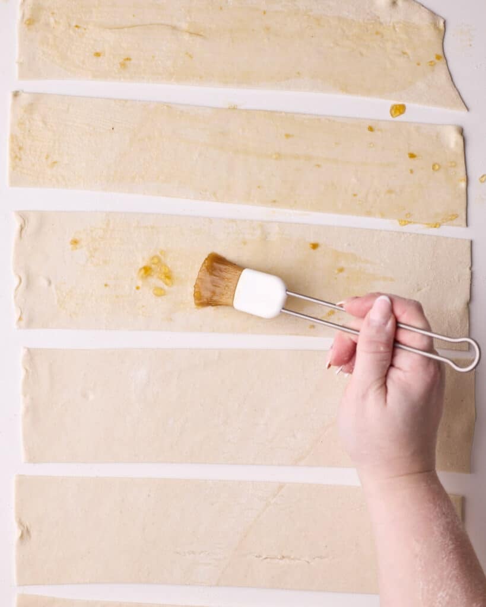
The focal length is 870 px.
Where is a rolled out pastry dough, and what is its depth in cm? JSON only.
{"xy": [243, 158], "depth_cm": 61.7}
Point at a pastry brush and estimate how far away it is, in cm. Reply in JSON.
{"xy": [276, 294], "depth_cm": 57.9}
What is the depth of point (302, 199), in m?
0.619
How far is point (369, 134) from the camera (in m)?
0.623
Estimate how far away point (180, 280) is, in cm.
61.1
